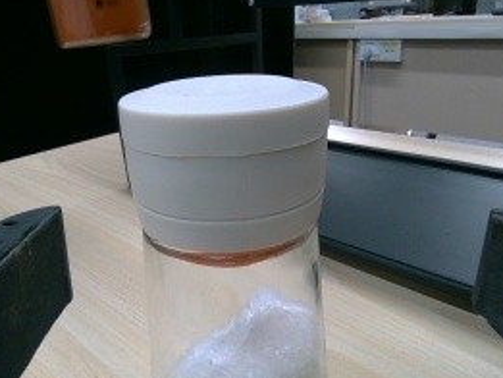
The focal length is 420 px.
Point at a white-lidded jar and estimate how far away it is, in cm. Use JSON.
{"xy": [224, 134], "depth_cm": 9.7}
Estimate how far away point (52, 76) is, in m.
1.37
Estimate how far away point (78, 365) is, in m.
0.22
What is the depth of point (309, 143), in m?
0.11
